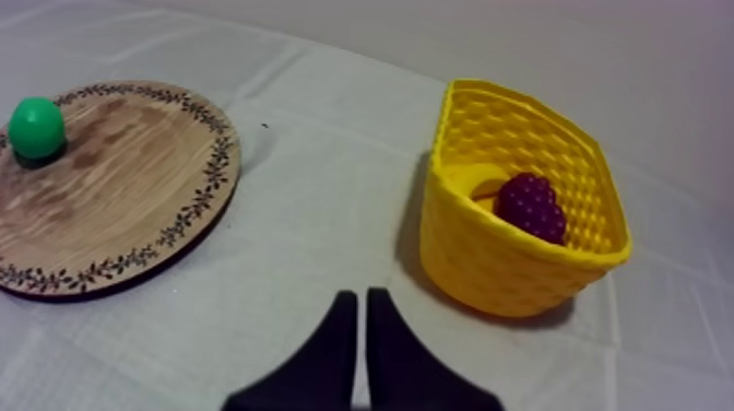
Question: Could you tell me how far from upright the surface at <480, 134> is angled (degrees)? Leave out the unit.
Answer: 8

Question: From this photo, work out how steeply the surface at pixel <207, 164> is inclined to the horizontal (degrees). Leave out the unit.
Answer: 7

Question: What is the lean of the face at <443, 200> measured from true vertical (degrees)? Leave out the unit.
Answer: 9

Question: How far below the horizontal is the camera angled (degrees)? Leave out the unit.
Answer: 43

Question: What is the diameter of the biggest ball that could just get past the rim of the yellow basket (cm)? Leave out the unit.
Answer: 21.9

